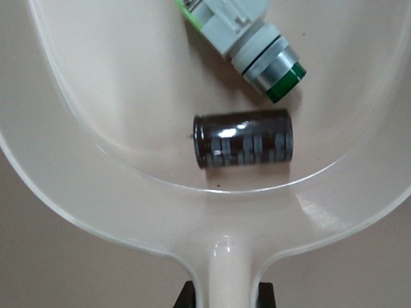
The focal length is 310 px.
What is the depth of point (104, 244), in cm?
39.2
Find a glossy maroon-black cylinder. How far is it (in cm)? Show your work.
Position in the image: (245, 138)
Endpoints: (194, 143), (292, 135)
Apparent size = √((292 − 194)² + (143 − 135)²) = 98 px
Real size ≈ 5.3 cm
Depth = focal length × real size ÷ apparent size = 310 × 5.3 ÷ 98 = 16.8 cm
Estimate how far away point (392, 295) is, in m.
0.43
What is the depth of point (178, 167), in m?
0.18
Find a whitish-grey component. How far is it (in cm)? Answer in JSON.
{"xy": [242, 41], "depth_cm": 15.8}
